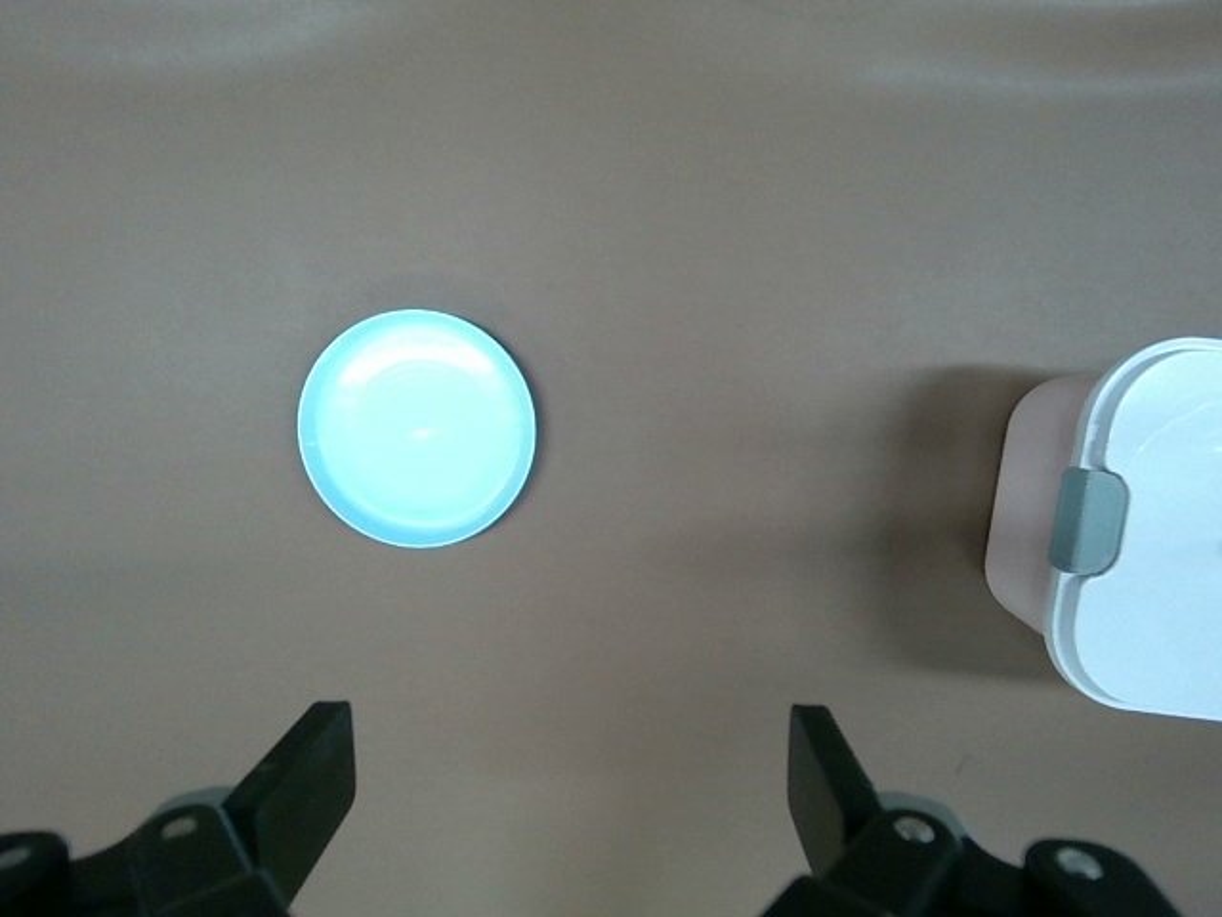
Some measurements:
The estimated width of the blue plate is 18.6 centimeters.
